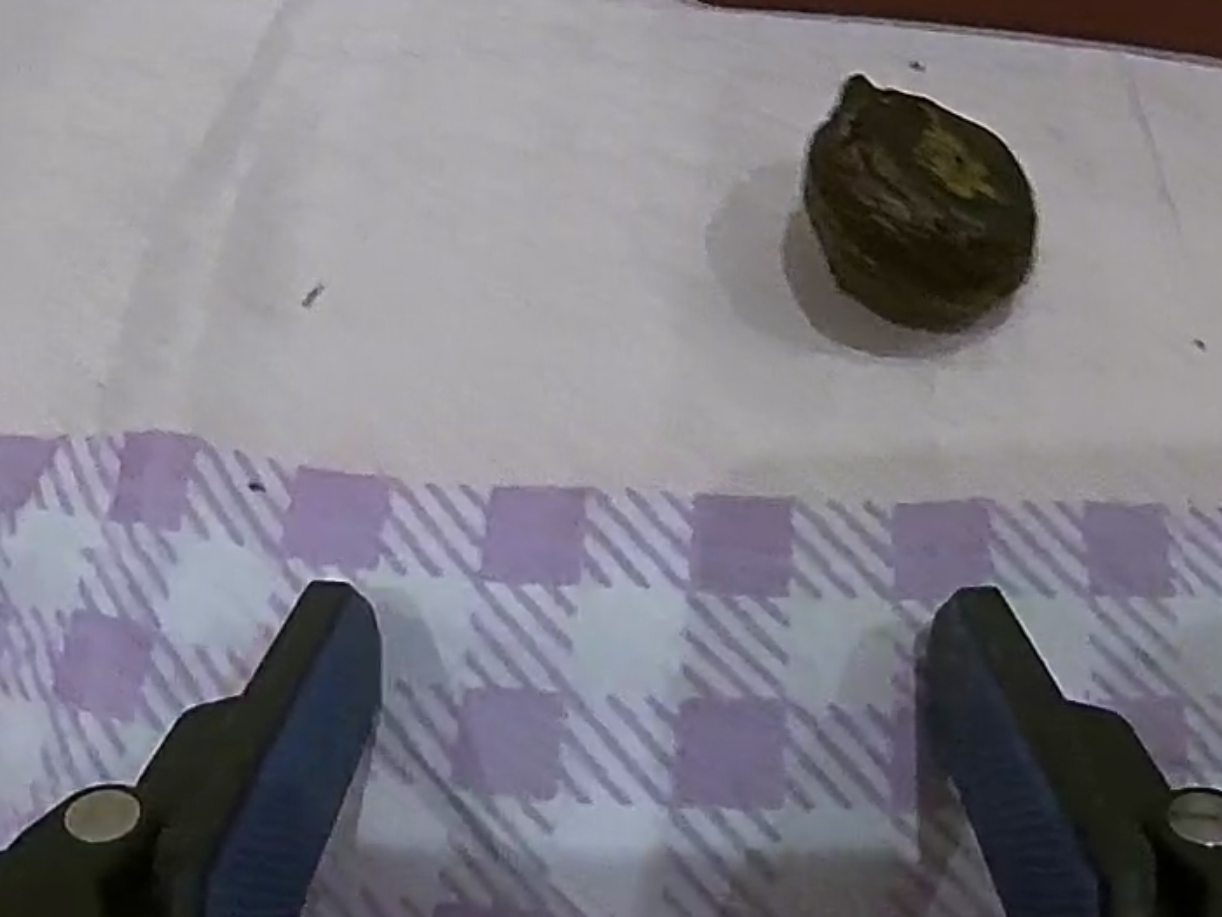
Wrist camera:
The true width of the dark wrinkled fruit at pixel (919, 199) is 3.2 centimetres.
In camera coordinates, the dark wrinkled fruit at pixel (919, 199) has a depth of 12.9 centimetres.
